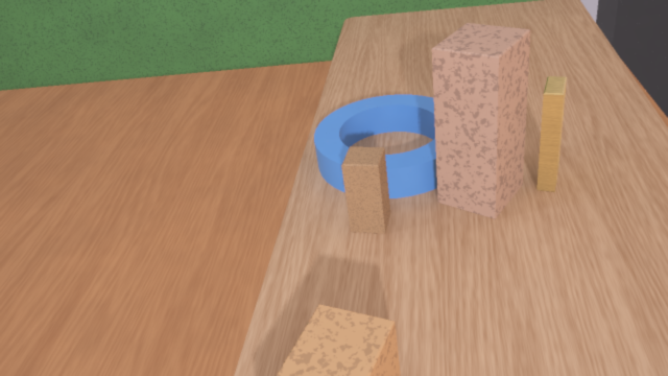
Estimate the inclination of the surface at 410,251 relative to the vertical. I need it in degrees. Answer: 90
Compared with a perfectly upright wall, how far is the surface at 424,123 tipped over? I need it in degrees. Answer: 0
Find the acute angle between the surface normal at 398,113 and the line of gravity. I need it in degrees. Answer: 90
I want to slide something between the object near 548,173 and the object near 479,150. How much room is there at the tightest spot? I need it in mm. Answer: 10
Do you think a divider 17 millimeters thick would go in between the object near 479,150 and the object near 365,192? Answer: Yes.
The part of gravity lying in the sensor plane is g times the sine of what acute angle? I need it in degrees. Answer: 57
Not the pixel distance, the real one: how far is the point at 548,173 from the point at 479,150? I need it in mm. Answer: 61
